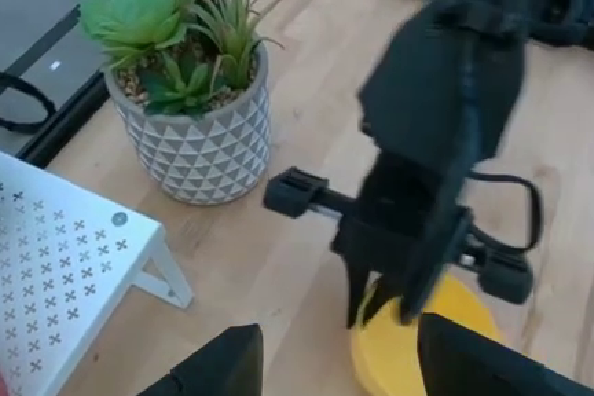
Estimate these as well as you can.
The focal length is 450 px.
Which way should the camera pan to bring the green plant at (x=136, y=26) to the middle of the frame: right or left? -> left
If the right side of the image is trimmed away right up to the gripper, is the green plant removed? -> no
